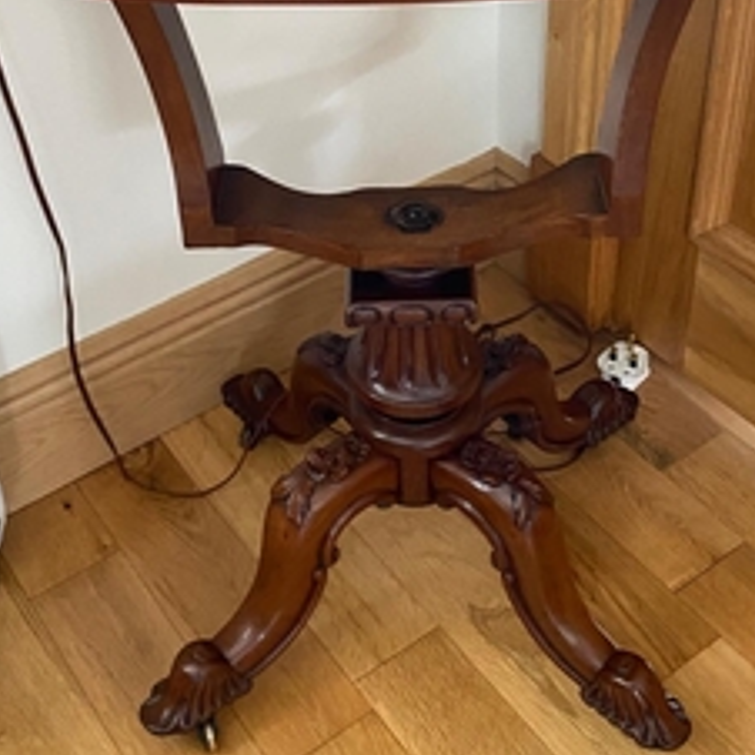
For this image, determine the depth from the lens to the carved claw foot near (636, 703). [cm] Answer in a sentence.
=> The depth of the carved claw foot near (636, 703) is 150.7 cm.
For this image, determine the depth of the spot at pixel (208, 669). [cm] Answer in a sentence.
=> The depth of the spot at pixel (208, 669) is 152.1 cm.
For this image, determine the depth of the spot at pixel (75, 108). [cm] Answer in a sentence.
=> The depth of the spot at pixel (75, 108) is 160.4 cm.
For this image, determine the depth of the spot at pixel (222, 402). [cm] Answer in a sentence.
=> The depth of the spot at pixel (222, 402) is 185.8 cm.
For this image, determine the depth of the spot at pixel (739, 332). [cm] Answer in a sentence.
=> The depth of the spot at pixel (739, 332) is 178.5 cm.
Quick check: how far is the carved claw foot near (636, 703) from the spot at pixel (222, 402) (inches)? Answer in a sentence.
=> The distance separating the carved claw foot near (636, 703) and the spot at pixel (222, 402) is roughly 21.0 in.
